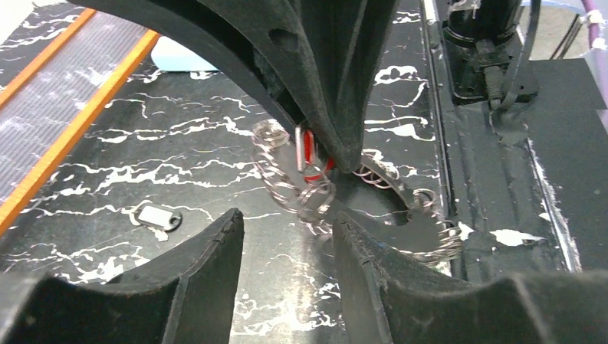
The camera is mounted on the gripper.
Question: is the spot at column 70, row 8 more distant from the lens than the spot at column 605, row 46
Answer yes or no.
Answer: yes

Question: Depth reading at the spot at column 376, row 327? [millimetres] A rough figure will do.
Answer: about 74 mm

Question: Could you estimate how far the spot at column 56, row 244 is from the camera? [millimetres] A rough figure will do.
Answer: about 303 mm

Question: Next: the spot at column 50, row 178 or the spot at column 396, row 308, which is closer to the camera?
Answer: the spot at column 396, row 308

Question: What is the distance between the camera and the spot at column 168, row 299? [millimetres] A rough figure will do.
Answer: about 60 mm

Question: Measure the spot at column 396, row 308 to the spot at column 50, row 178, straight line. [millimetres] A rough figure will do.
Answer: about 420 mm

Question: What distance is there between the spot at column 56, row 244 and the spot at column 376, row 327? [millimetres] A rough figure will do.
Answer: about 343 mm

